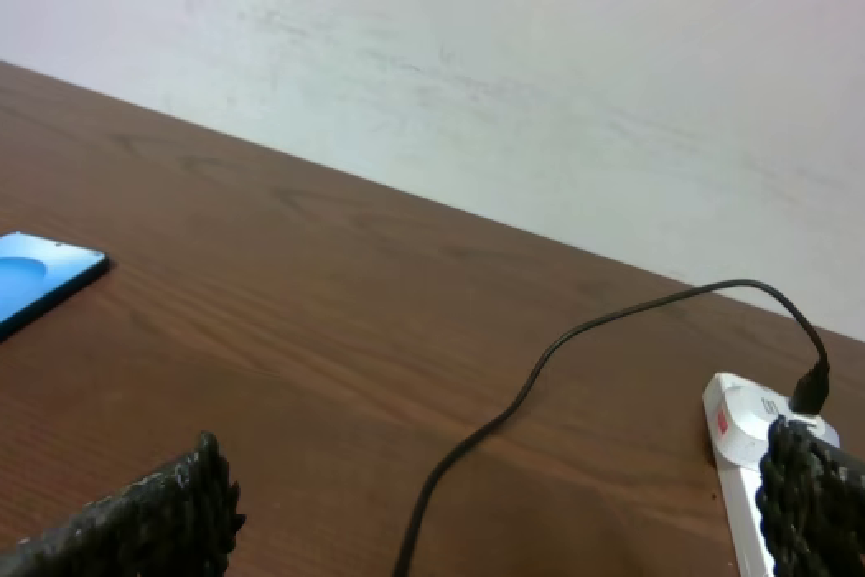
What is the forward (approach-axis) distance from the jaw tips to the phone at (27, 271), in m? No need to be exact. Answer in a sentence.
Measured along the approach axis, the fingertips are short of the phone at (27, 271) by 0.25 meters.
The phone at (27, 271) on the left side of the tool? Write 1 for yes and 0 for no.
1
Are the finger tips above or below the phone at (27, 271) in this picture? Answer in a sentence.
In the picture, the finger tips are below the phone at (27, 271).
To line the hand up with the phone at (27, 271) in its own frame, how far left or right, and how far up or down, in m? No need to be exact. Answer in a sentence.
The gripper should go 0.31 meters to the left and 0.06 meters down.
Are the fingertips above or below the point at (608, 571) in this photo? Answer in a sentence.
In the photo, the fingertips are above the point at (608, 571).
